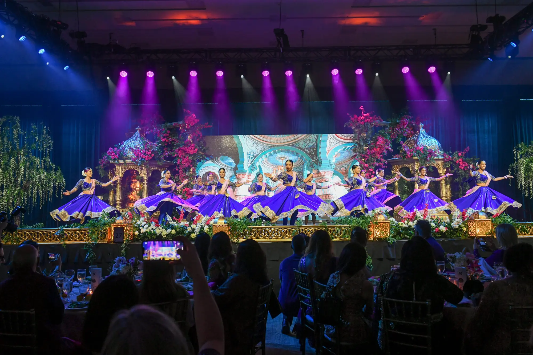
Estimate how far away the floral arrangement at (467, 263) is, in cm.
391.5
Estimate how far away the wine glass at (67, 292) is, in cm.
371.5
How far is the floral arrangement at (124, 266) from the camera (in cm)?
401.2
